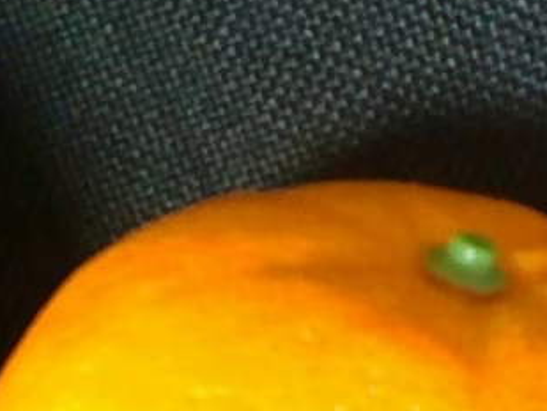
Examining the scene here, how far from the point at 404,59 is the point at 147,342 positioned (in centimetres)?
5.8

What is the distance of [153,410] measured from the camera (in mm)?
75

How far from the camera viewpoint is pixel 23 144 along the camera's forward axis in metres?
0.133

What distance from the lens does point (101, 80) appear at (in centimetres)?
13.0

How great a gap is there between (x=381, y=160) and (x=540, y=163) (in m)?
0.018

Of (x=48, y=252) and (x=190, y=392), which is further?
(x=48, y=252)

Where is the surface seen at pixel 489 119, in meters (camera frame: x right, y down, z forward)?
(0.025, -0.010, 0.123)

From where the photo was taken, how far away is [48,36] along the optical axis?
0.130m

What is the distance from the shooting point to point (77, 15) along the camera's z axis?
129mm

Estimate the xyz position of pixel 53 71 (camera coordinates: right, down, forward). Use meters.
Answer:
(-0.026, -0.016, 0.130)

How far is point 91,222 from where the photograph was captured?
134 millimetres

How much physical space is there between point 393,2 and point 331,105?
0.045ft

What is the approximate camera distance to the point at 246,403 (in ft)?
0.241

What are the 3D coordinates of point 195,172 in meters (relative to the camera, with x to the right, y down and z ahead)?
(-0.009, -0.004, 0.130)

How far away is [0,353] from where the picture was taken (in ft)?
0.461

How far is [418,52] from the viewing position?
12.3cm

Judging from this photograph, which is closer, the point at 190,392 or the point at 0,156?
the point at 190,392

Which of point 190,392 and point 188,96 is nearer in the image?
point 190,392

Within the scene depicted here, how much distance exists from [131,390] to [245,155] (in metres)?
0.056

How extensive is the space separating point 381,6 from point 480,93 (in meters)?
0.015

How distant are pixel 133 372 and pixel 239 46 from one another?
0.058 meters
